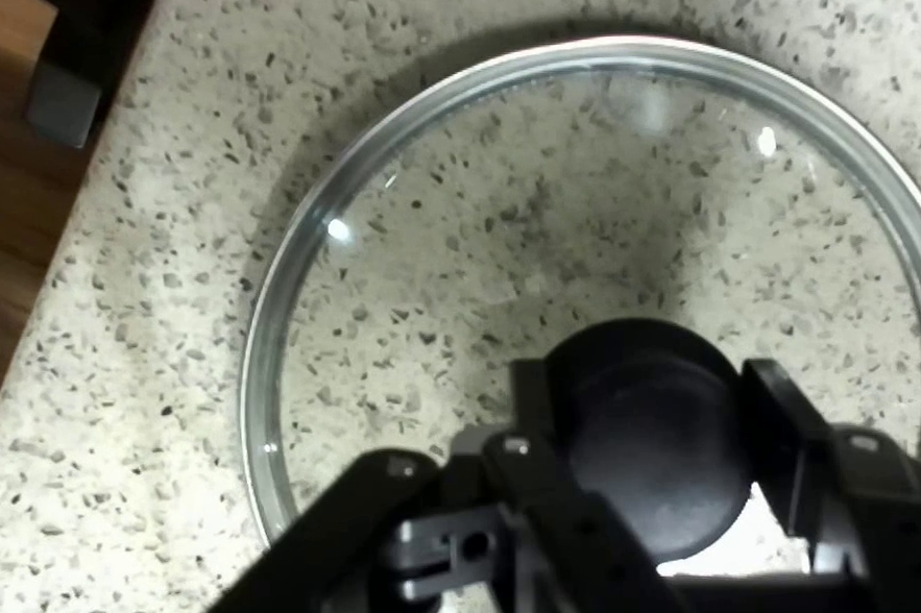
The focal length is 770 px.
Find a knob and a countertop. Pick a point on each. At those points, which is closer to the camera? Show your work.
Knob: pixel (658, 475), depth ≈ 15.7 cm
Countertop: pixel (121, 412), depth ≈ 20.2 cm
Comparison: 15.7 < 20.2
Closer: knob
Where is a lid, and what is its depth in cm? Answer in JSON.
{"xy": [589, 215], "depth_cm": 20.2}
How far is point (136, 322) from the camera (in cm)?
20.0
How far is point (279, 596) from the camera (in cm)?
9.1
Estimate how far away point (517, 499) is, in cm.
10.7
